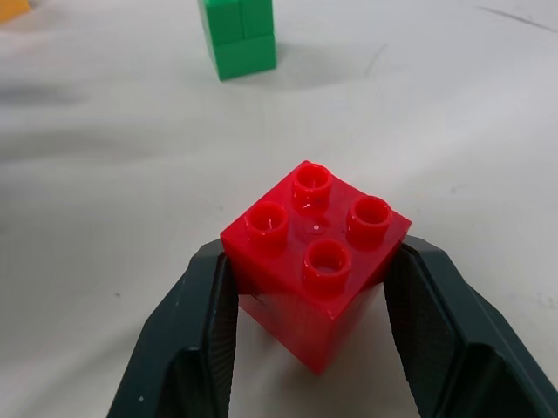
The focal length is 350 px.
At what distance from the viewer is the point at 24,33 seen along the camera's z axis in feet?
0.70

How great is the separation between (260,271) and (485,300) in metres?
0.05

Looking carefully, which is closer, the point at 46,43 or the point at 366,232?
the point at 366,232

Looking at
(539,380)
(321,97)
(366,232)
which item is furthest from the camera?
(321,97)

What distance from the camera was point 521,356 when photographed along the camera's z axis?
0.193 ft

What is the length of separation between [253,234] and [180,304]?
21 mm

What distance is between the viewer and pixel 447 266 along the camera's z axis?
0.07 metres

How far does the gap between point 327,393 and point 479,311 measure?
0.144 ft

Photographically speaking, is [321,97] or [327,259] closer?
[327,259]

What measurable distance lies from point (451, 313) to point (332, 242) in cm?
2.6

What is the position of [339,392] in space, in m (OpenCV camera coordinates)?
(0.017, 0.046, 0.086)

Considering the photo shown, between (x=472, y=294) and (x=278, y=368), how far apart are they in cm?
5.2

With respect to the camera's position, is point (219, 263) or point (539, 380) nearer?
point (539, 380)

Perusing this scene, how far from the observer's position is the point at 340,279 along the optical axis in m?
0.07

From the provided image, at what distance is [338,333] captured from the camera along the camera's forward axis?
79 mm

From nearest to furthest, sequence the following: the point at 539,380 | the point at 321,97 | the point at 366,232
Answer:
the point at 539,380 → the point at 366,232 → the point at 321,97

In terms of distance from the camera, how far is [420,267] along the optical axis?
0.08 meters

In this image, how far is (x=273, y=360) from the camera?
3.66 inches

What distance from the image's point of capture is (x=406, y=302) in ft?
0.26

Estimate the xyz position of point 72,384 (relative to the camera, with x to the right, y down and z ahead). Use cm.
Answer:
(-5.6, 4.9, 9.4)

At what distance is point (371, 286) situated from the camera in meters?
0.08

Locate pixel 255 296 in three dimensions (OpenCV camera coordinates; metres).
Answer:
(-0.005, 0.023, 0.090)
